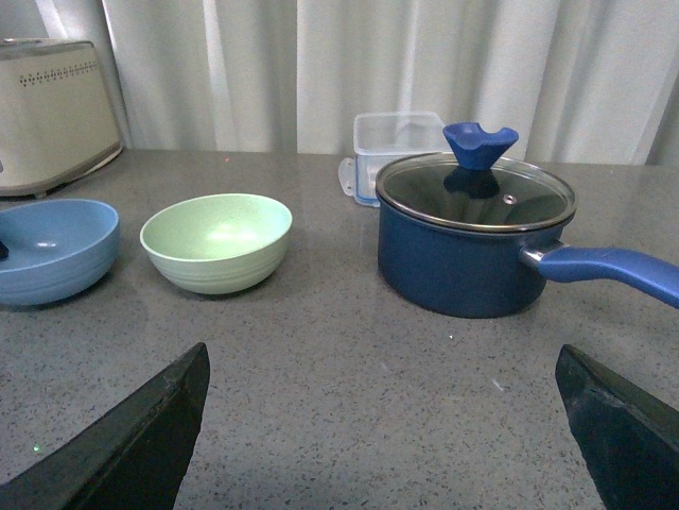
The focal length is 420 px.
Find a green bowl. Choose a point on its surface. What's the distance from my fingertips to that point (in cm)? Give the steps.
Where the fingertips would meet: pixel (373, 355), depth ≈ 10.0 cm
Green bowl: pixel (218, 241), depth ≈ 42.7 cm
Ahead = object depth - fingertip depth = 42.7 - 10.0 = 32.7 cm
Right of the fingertips ≈ -13.1 cm
Down from the fingertips ≈ -4.1 cm
Distance = √(ahead² + right² + down²) = √(32.7² + (-13.1)² + (-4.1)²) = 35.5 cm
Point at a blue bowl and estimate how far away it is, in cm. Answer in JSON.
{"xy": [53, 250], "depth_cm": 42.3}
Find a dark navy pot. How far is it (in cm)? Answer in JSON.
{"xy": [471, 235], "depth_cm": 29.9}
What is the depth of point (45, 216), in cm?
41.7
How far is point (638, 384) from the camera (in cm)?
28.9
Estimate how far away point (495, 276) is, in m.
0.32
